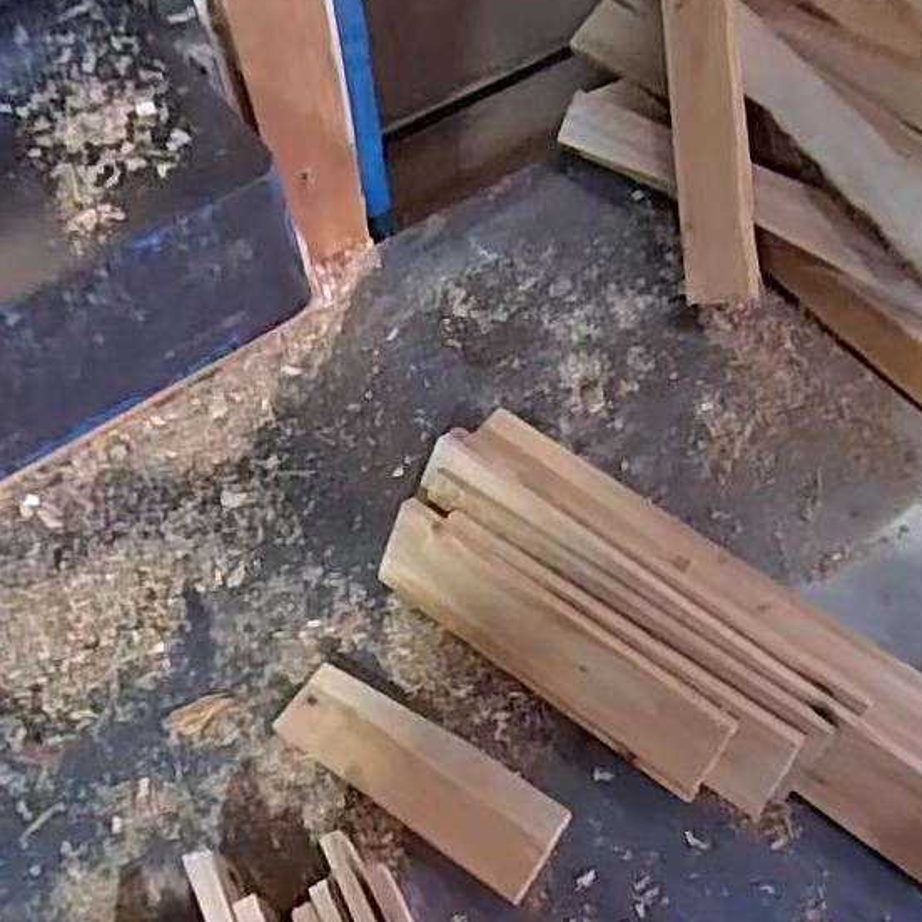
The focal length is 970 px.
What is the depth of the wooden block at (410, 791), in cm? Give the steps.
Endpoints: (301, 686), (547, 862)
Real size ≈ 20.7 cm
Size in the image = √((547 - 301)² + (862 - 686)²) = 302 px
Distance = focal length × real size / size in the image = 970 × 20.7 / 302 = 66.5 cm
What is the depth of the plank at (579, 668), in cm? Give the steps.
Endpoints: (392, 528), (717, 761)
Real size ≈ 28.1 cm
Size in the image = √((717 - 392)² + (761 - 528)²) = 400 px
Distance = focal length × real size / size in the image = 970 × 28.1 / 400 = 68.1 cm
